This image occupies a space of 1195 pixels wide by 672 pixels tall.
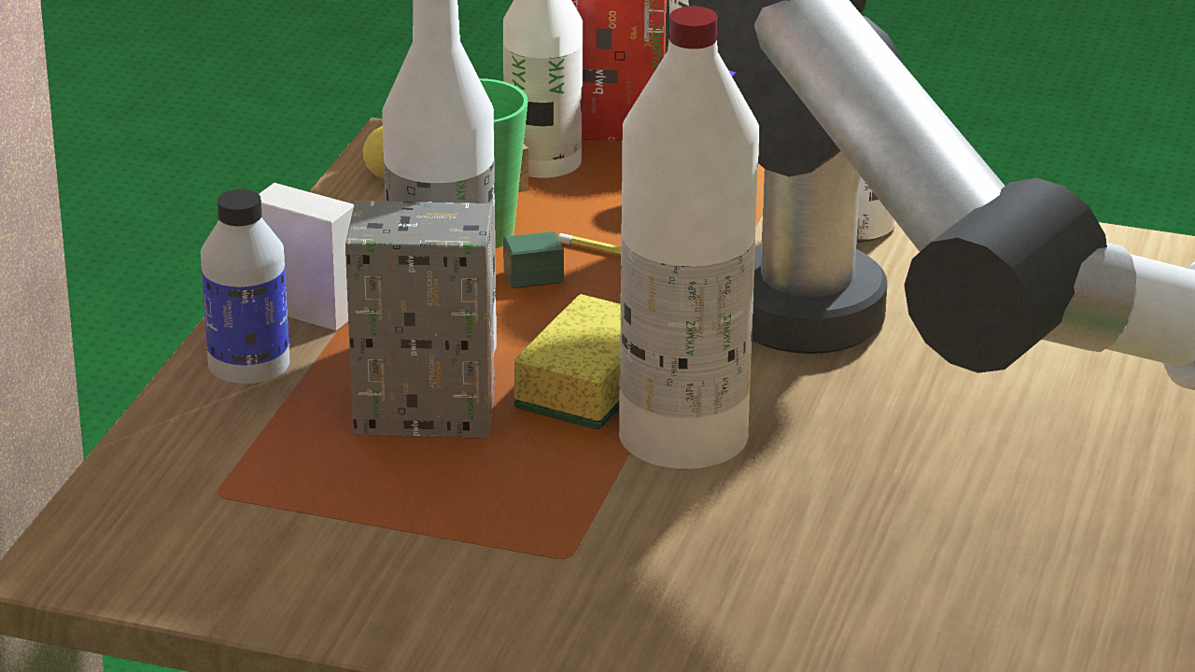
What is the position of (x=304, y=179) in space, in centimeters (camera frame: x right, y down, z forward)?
(-40.9, -21.9, 427.3)

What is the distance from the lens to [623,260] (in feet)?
6.569

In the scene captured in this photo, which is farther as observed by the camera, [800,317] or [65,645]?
[800,317]

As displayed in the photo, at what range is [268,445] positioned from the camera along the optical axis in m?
2.067

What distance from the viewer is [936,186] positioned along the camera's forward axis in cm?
187.8

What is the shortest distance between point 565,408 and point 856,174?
268mm

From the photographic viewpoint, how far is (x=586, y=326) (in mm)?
2128

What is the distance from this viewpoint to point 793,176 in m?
2.133

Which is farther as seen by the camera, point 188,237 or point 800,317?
point 188,237

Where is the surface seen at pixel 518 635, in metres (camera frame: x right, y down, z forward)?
(-0.049, 0.184, 1.882)

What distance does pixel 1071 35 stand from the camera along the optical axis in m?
4.700

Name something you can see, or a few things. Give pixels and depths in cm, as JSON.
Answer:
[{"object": "bottle", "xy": [687, 256], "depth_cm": 196.3}, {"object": "block", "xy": [533, 259], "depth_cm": 224.5}]

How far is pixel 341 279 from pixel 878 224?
0.418 metres

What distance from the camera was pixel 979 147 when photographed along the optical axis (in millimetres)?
4372

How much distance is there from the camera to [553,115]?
2381 millimetres

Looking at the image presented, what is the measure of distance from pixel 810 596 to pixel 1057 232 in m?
0.282

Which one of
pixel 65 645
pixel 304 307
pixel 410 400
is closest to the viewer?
pixel 65 645

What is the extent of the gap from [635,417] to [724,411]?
2.37 inches
